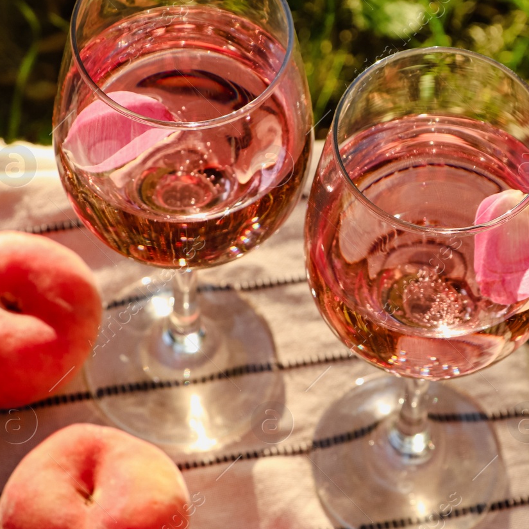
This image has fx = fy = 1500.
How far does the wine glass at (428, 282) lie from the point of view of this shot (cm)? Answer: 48.2 cm
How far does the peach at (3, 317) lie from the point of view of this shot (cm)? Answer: 52.6 cm
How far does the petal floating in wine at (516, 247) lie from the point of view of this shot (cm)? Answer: 45.9 cm
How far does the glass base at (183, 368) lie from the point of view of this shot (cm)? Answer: 57.0 cm
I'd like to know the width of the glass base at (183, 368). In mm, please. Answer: 74 mm
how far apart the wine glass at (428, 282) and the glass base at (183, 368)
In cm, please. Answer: 13.1 cm
